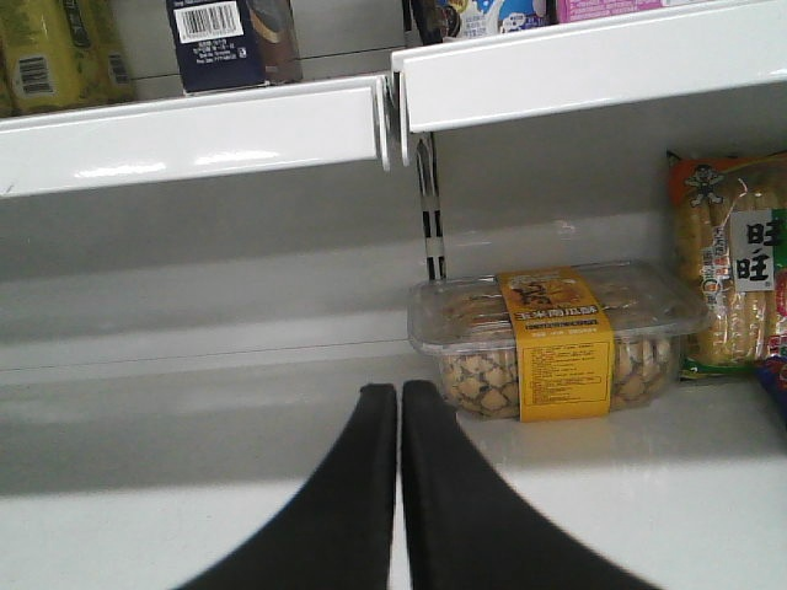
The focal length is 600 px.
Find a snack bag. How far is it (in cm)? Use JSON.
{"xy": [733, 264], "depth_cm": 52.9}
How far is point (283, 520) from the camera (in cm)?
7.1
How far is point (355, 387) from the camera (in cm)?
61.6
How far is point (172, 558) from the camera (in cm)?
42.4
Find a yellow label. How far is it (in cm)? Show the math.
Location: (561, 338)
Endpoints: (516, 350), (612, 335)
Size in pixels = √((612 − 516)² + (350 − 335)²) = 97 px
True size ≈ 7.3 cm
Distance = focal length × true size / size in pixels = 600 × 7.3 / 97 = 45.2 cm
